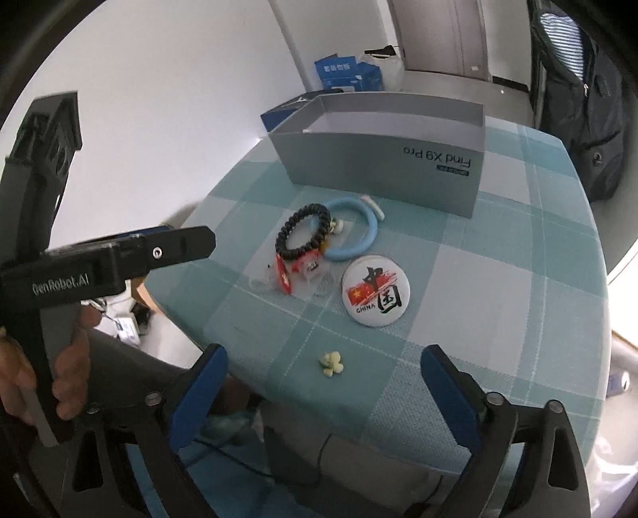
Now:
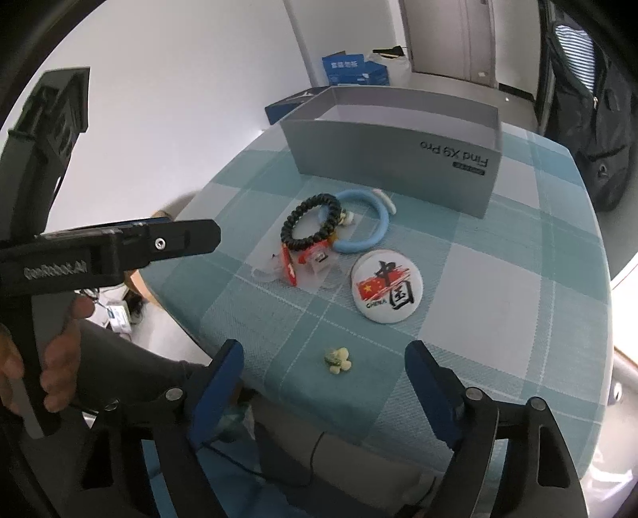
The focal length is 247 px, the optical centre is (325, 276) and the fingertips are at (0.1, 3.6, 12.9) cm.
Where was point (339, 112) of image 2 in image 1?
[327, 120]
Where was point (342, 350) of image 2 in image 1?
[334, 354]
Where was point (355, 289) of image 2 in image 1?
[345, 295]
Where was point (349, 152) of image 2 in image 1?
[337, 161]
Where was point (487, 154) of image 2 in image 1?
[470, 155]
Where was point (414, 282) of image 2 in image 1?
[401, 286]
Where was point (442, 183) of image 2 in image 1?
[428, 186]
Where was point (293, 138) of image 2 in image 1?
[283, 150]
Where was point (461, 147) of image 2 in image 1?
[443, 150]
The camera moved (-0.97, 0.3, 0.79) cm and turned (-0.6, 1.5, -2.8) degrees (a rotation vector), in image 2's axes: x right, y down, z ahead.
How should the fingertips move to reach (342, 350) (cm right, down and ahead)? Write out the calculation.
Same point in image 1: (334, 354)
Lens distortion: small
Corrected for the turn = (334, 354) rotated by (0.6, -1.5, 2.8) degrees = (324, 351)
Parallax in x = 324 - 342 = -18 px
Pixels from centre = 324 - 325 = -1 px
Depth = (focal length * move right - pixels from centre * move ahead) / parallax = (247 * (-0.97) - (-1) * 0.79) / (-18) = (-239.59 - (-0.79)) / (-18) = -238.8 / (-18) = 13.3 cm
Right of the camera = (x - centre x) * depth / focal length = (342 - 325) * 13.3 / 247 = 0.9 cm
Down from the camera = (y - centre y) * depth / focal length = (350 - 276) * 13.3 / 247 = 4.0 cm
From the fingertips = (right, down, depth) - fingertips = (0.9, 4.0, 13.3) - (0.1, 3.6, 12.9) = (0.8, 0.4, 0.4) cm
Is that point where the fingertips would close? yes
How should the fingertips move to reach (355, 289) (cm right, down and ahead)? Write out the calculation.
Same point in image 1: (345, 295)
Lens distortion: small
Corrected for the turn = (345, 295) rotated by (0.6, -1.5, 2.8) degrees = (338, 293)
Parallax in x = 338 - 355 = -17 px
Pixels from centre = 338 - 325 = 13 px
Depth = (focal length * move right - pixels from centre * move ahead) / parallax = (247 * (-0.97) - 13 * 0.79) / (-17) = (-239.59 - 10.27) / (-17) = -249.86 / (-17) = 14.7 cm
Right of the camera = (x - centre x) * depth / focal length = (355 - 325) * 14.7 / 247 = 1.8 cm
Down from the camera = (y - centre y) * depth / focal length = (289 - 276) * 14.7 / 247 = 0.8 cm
From the fingertips = (right, down, depth) - fingertips = (1.8, 0.8, 14.7) - (0.1, 3.6, 12.9) = (1.7, -2.8, 1.8) cm
Is that point where the fingertips would close? no
